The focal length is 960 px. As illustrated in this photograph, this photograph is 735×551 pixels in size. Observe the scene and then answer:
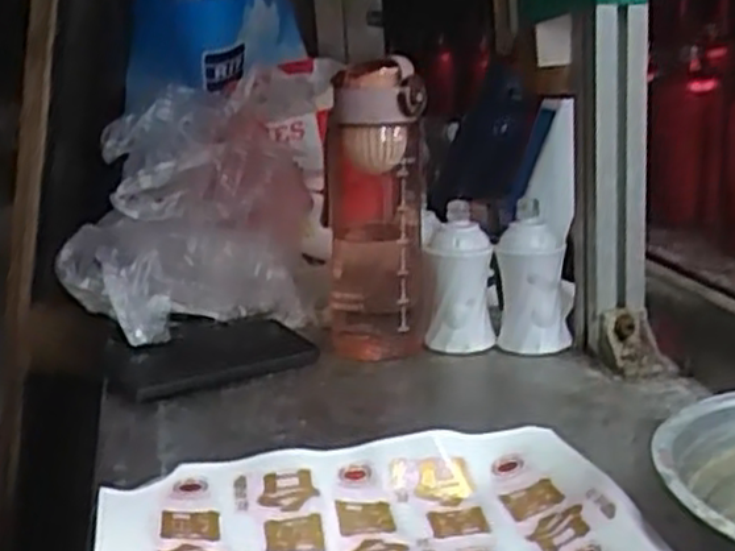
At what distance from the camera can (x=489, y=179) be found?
1178 mm

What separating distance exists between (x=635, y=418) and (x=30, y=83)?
32.85 inches

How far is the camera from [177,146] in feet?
3.308

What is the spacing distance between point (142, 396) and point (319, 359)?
151mm

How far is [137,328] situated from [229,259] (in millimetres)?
130

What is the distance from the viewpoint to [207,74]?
1.171 meters

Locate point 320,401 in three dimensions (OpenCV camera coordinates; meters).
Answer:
(-0.034, 0.093, 0.706)

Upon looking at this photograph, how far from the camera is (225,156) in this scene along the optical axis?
0.867 metres

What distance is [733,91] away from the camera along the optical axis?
3.215 ft

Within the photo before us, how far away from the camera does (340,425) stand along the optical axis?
672 mm

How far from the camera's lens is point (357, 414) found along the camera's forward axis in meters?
0.684

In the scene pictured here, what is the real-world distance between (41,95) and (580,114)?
0.659m

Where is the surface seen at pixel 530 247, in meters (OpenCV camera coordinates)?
(0.129, -0.022, 0.766)

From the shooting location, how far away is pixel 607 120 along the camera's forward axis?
74.1cm

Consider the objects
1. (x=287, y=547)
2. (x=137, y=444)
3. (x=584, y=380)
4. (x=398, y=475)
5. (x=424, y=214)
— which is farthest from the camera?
(x=424, y=214)

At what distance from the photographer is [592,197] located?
753 mm

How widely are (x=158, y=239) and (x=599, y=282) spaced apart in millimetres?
383

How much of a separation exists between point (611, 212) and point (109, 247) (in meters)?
0.399

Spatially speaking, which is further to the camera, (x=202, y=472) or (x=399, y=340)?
(x=399, y=340)

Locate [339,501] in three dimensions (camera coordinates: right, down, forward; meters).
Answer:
(-0.016, 0.125, 0.532)

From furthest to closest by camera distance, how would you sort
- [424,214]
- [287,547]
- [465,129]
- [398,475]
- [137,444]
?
[465,129]
[424,214]
[137,444]
[398,475]
[287,547]

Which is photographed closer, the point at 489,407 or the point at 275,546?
the point at 275,546
